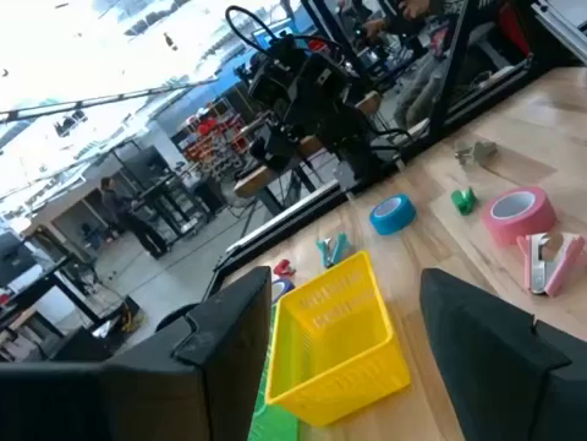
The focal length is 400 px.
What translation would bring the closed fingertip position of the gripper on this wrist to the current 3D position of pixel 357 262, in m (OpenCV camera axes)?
(0.050, 0.024, 0.299)

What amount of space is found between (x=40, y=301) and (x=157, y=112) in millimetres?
2166

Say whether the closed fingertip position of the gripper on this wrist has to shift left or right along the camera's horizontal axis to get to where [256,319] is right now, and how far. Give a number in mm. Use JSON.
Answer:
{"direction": "left", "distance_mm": 24}

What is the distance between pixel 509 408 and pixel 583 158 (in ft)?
1.47

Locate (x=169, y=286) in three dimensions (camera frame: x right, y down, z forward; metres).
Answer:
(-1.185, 0.629, 3.864)

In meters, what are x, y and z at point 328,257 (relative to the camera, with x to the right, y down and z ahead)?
(0.052, 0.055, 0.583)

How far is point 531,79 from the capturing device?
67.6 cm

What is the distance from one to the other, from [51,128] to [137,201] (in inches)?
43.22

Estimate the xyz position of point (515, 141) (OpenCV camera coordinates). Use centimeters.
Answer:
(31.1, -11.1, 53.6)

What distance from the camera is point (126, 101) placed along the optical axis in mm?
4121

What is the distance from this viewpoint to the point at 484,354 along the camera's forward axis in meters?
0.07

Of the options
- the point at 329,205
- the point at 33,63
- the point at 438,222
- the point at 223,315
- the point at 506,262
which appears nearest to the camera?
the point at 223,315

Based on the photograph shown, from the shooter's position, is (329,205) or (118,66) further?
(118,66)

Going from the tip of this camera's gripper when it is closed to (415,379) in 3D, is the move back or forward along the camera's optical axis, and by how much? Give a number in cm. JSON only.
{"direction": "forward", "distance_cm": 20.2}

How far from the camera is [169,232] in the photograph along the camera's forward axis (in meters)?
4.38

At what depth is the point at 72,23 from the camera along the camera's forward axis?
3900 millimetres

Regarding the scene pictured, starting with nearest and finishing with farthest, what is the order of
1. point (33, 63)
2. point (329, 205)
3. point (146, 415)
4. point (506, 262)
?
point (146, 415), point (506, 262), point (329, 205), point (33, 63)

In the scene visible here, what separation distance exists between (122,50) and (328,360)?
438.9 cm

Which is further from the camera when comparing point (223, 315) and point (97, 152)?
point (97, 152)

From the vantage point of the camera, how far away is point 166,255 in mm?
4458

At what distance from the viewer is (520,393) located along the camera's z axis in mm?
62

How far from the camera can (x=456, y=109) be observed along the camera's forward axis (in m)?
0.73

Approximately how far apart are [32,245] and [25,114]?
1.29 meters

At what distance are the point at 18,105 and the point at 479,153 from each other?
15.613 ft

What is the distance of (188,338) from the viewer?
0.07m

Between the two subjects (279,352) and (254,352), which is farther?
(279,352)

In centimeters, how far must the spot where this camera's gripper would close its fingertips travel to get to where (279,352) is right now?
27.3
